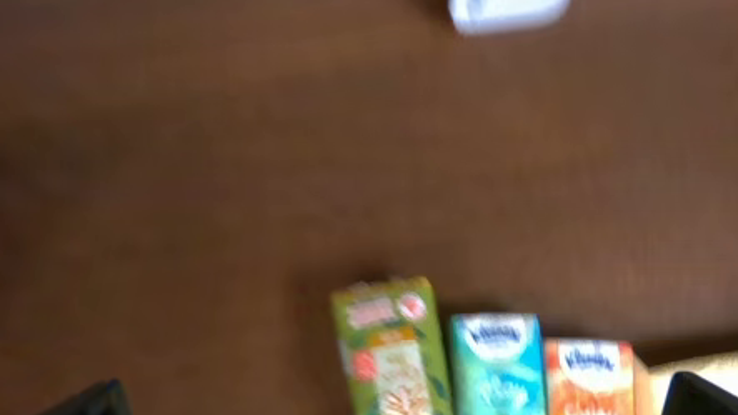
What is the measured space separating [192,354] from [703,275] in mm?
332

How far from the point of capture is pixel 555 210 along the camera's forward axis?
0.360m

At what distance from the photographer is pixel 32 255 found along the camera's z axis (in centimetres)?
35.4

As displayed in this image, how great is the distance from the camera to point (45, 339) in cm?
33.7

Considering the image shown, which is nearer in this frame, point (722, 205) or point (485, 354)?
point (485, 354)

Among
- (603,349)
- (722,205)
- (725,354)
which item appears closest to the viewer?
(603,349)

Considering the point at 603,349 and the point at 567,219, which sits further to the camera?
the point at 567,219

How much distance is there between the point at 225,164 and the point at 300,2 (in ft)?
0.459

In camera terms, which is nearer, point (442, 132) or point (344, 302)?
point (344, 302)

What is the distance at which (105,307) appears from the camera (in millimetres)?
343

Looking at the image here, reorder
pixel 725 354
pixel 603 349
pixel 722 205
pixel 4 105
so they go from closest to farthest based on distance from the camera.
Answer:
pixel 603 349 < pixel 725 354 < pixel 722 205 < pixel 4 105

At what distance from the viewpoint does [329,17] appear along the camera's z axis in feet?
1.345

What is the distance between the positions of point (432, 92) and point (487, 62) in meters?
0.049

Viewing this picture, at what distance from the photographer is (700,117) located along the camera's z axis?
0.381 metres

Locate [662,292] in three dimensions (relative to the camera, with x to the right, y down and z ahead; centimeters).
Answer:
(19.1, 5.5, 34.0)

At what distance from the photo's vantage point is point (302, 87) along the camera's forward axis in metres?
0.391

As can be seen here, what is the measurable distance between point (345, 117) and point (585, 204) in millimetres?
176

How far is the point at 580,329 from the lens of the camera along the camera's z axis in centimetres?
33.4

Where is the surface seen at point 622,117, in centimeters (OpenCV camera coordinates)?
(18.4, -6.5, 38.2)

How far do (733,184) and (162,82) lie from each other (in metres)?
0.411

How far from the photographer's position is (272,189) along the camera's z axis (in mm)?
367

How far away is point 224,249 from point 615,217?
10.28 inches

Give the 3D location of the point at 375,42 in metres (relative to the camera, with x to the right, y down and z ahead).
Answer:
(0.005, -0.122, 0.403)
